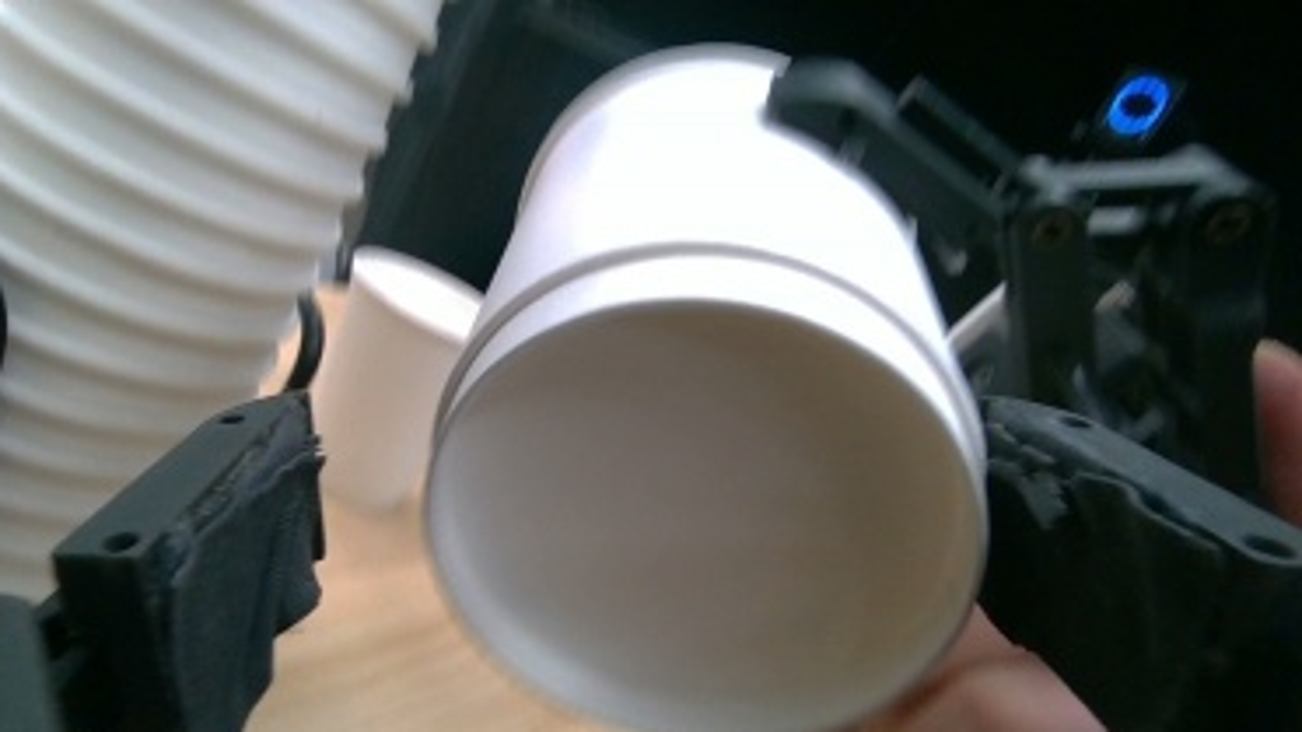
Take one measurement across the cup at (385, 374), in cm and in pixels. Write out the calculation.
Physical size ≈ 12.8 cm
Edge pixels: (345, 498), (421, 265)
Apparent size = √((421 − 345)² + (498 − 265)²) = 245 px
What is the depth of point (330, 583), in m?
0.325
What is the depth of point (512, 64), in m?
1.506
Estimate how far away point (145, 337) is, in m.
0.169
